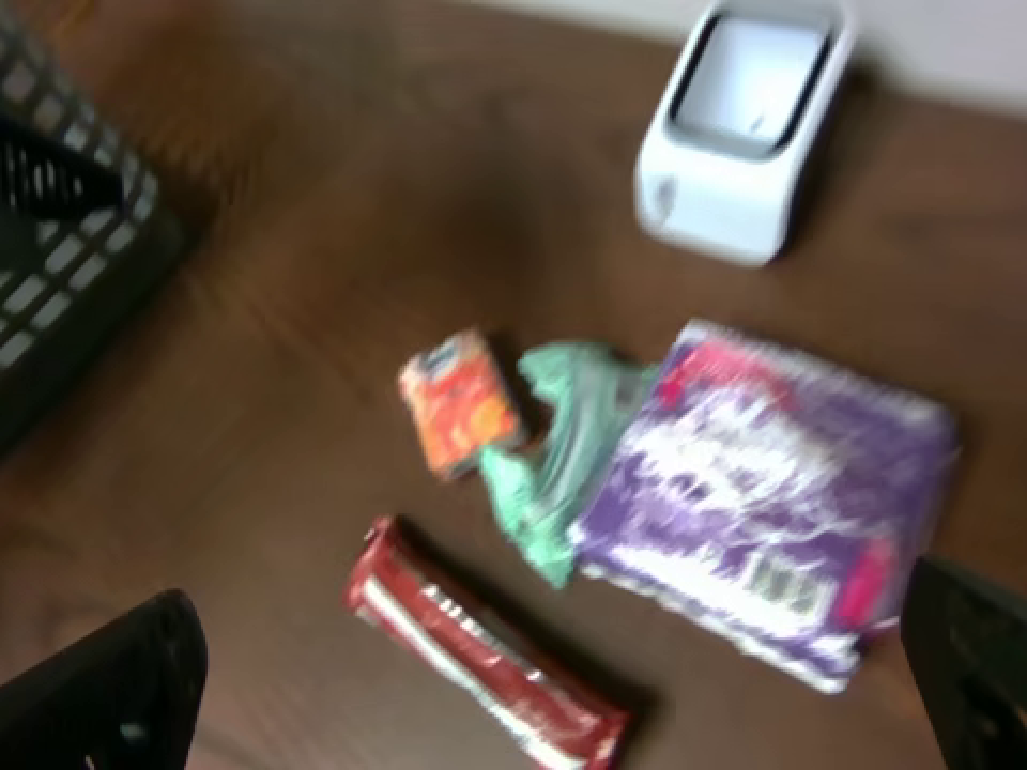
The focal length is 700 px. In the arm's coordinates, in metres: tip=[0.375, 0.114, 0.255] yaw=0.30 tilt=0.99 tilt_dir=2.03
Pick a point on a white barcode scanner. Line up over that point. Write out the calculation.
White barcode scanner: pixel (764, 54)
Where the gripper would land: (670, 751)
Error right in the image ≈ 0.088 m
Error up in the image ≈ 0.324 m
Image right, in the arm's axes = (cos(yaw), sin(yaw)) = (cos(0.30), sin(0.30)) = (0.955, 0.296)
Image up, in the arm's axes = (-sin(yaw), cos(yaw)) = (-0.296, 0.955)
Move = error right × image right + error up × image up = 0.088 × (0.955, 0.296) + 0.324 × (-0.296, 0.955) = (-0.012, 0.335) m
New position = tip + move = (0.375, 0.114) + (-0.012, 0.335) = (0.363, 0.449) m
Distance to move = √((-0.012)² + 0.335²) = 0.335 m
Already lined up (within 0.02 m)? 0.335 ≥ 0.02, so no
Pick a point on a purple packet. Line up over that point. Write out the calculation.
Purple packet: pixel (756, 520)
Where the gripper would land: (670, 751)
Error right in the image ≈ 0.046 m
Error up in the image ≈ 0.078 m
Image right, in the arm's axes = (cos(yaw), sin(yaw)) = (cos(0.30), sin(0.30)) = (0.955, 0.296)
Image up, in the arm's axes = (-sin(yaw), cos(yaw)) = (-0.296, 0.955)
Move = error right × image right + error up × image up = 0.046 × (0.955, 0.296) + 0.078 × (-0.296, 0.955) = (0.021, 0.088) m
New position = tip + move = (0.375, 0.114) + (0.021, 0.088) = (0.396, 0.202) m
Distance to move = √(0.021² + 0.088²) = 0.090 m
Already lined up (within 0.02 m)? 0.090 ≥ 0.02, so no
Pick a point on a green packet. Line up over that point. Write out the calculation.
Green packet: pixel (593, 388)
Where the gripper would land: (670, 751)
Error right in the image ≈ -0.020 m
Error up in the image ≈ 0.159 m
Image right, in the arm's axes = (cos(yaw), sin(yaw)) = (cos(0.30), sin(0.30)) = (0.955, 0.296)
Image up, in the arm's axes = (-sin(yaw), cos(yaw)) = (-0.296, 0.955)
Move = error right × image right + error up × image up = -0.020 × (0.955, 0.296) + 0.159 × (-0.296, 0.955) = (-0.066, 0.146) m
New position = tip + move = (0.375, 0.114) + (-0.066, 0.146) = (0.309, 0.260) m
Distance to move = √((-0.066)² + 0.146²) = 0.160 m
Already lined up (within 0.02 m)? 0.160 ≥ 0.02, so no
